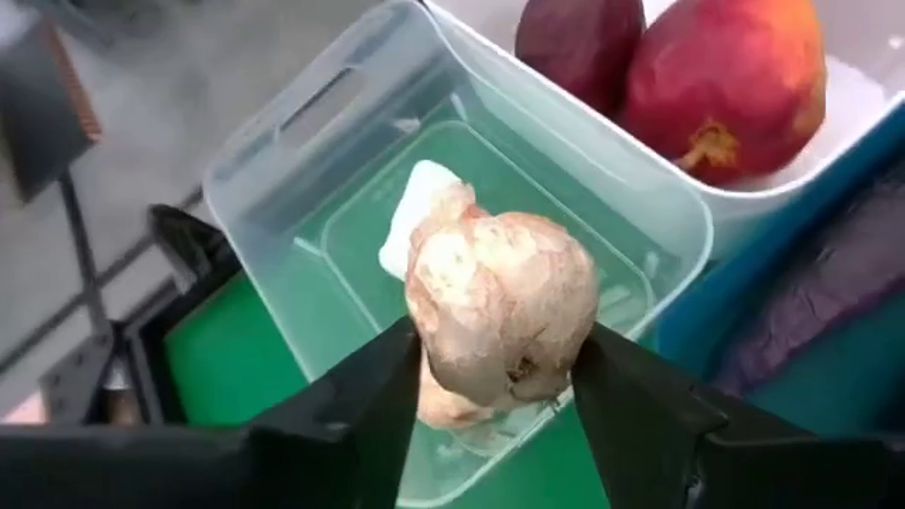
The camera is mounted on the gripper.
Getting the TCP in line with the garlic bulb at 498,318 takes 0.2 centimeters left and 1.6 centimeters up.
